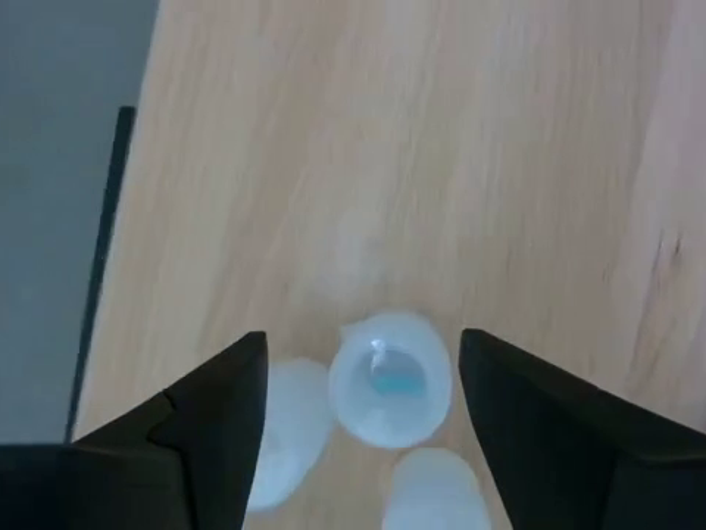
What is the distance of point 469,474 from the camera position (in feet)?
0.569

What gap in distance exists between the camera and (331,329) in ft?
0.605

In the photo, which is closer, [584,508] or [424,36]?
[584,508]

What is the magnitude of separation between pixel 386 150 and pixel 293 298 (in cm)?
6.7

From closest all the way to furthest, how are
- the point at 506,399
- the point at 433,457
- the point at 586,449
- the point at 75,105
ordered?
1. the point at 586,449
2. the point at 506,399
3. the point at 433,457
4. the point at 75,105

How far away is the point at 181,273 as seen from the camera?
0.194 metres

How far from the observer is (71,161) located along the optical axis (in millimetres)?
1205

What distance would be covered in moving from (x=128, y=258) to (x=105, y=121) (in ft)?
3.928

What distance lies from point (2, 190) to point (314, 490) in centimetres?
145.0

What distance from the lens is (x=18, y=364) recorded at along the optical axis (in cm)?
120.9

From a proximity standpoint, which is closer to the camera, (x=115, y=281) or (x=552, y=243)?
(x=115, y=281)

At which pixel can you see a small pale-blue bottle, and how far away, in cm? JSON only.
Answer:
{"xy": [391, 379], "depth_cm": 12.3}

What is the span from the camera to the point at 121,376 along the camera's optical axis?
0.195 metres

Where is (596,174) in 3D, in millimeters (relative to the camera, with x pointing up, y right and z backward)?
(57, 153, -312)

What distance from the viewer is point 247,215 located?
0.191 m

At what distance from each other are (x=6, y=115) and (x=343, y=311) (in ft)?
4.894

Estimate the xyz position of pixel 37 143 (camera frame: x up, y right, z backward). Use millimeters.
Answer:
(329, -854, -1225)

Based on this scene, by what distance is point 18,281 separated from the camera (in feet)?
3.997
